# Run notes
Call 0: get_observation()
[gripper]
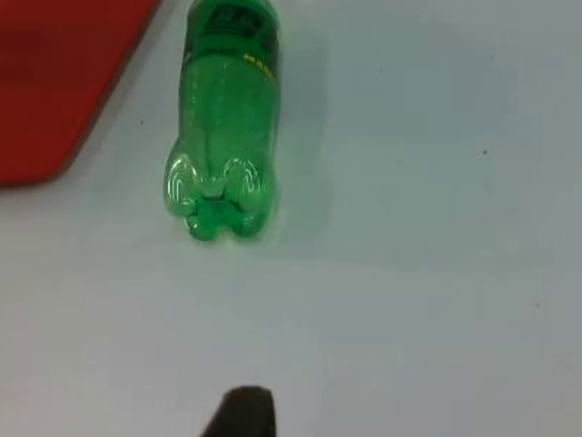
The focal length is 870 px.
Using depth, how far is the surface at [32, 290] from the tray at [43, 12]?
252 mm

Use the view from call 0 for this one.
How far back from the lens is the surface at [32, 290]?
488 mm

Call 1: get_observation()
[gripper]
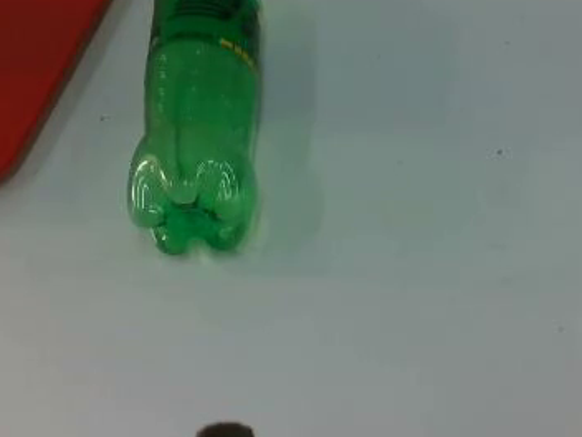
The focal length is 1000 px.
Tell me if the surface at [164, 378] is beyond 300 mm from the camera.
yes

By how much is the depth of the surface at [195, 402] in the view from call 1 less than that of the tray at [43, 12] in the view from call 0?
202 mm

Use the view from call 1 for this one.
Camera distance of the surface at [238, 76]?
511 mm

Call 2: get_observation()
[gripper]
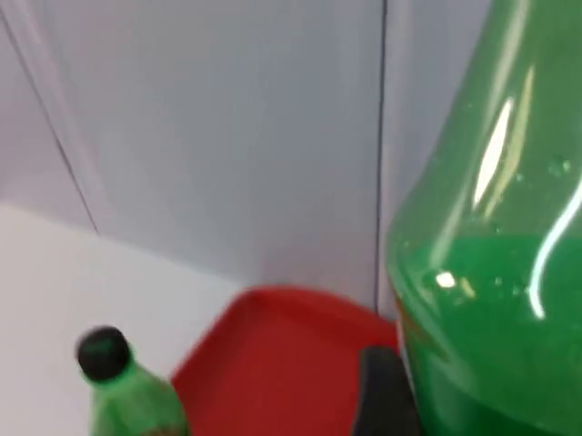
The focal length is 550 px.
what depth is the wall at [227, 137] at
520 mm

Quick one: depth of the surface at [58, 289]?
712 mm

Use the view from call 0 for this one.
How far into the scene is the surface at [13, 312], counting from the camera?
479 mm

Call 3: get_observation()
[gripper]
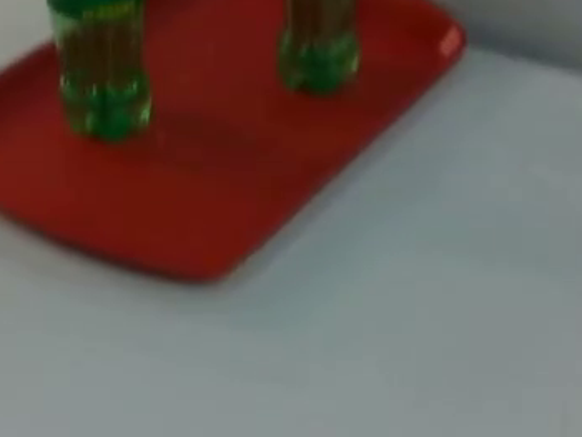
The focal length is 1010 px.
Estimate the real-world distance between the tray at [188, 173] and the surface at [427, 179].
155 mm

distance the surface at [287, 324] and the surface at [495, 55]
329 mm

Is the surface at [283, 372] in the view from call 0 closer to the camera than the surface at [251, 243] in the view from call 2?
yes

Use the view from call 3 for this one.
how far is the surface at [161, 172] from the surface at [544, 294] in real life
249 mm

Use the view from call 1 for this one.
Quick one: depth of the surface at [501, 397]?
434 mm

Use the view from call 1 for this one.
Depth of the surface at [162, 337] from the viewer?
468 mm

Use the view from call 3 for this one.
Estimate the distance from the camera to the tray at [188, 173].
661 mm

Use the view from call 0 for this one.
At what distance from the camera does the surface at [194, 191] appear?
463 mm

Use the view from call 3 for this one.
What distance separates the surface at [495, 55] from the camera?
792 mm

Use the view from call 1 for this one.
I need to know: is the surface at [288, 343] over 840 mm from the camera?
no

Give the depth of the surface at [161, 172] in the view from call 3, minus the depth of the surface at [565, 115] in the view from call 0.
122 mm

